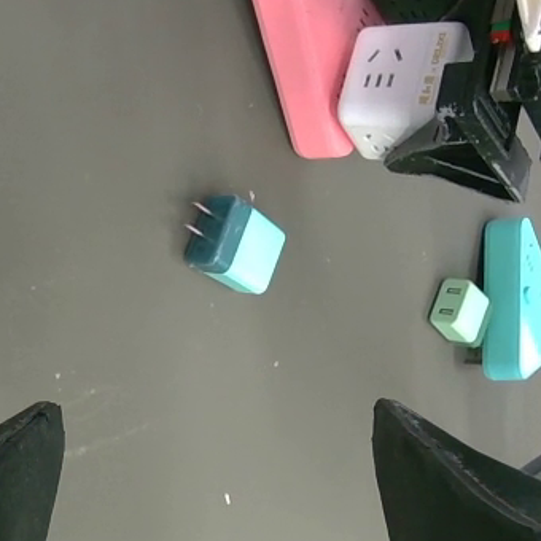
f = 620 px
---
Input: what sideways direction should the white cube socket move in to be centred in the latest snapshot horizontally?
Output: left
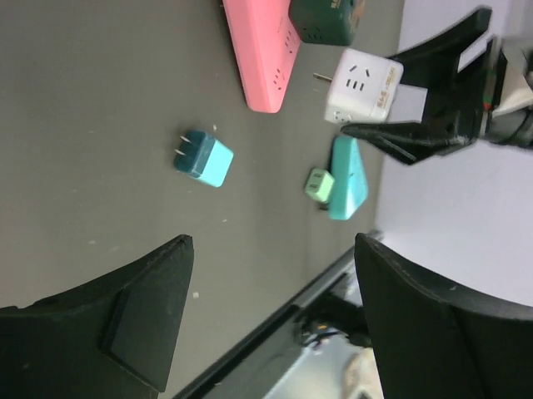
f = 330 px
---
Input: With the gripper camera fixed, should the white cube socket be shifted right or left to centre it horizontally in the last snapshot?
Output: left
